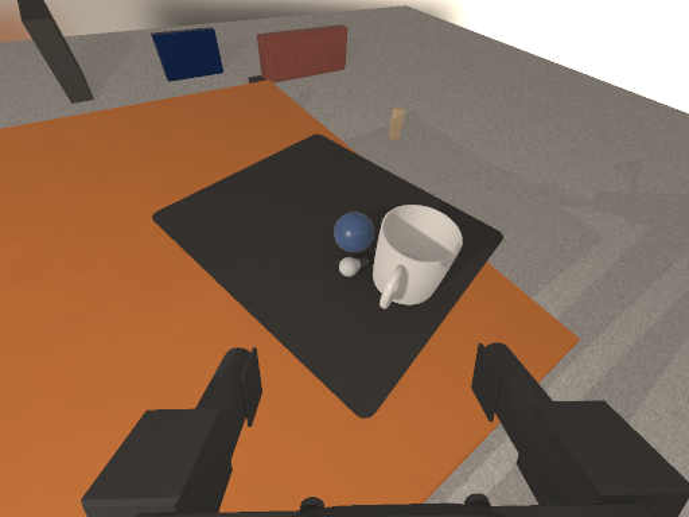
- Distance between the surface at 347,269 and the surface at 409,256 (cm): 10.2 centimeters
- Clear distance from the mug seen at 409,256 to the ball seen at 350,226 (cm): 1.5 centimeters
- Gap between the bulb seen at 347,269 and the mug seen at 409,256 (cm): 0.7 centimeters
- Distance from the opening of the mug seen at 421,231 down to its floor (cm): 8.7 centimeters
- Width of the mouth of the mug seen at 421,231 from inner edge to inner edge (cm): 8.9 centimeters
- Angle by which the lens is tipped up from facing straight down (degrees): 39°
